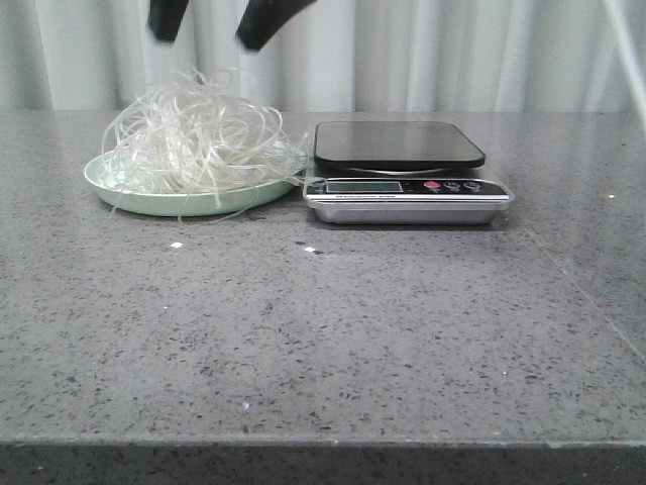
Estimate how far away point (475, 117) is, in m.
0.817
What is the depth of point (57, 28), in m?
0.722
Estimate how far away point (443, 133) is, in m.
0.835
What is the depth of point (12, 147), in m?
0.800
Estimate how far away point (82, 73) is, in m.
0.749
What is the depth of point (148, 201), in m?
0.348
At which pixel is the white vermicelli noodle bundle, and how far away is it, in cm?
(173, 137), 34.6 cm
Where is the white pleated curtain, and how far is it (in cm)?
(57, 56), 73.5 cm
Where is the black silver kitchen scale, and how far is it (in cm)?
(393, 172), 37.9 cm
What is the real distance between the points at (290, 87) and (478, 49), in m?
0.309
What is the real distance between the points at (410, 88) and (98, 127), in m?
0.492
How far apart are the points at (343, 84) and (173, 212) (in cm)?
47.1
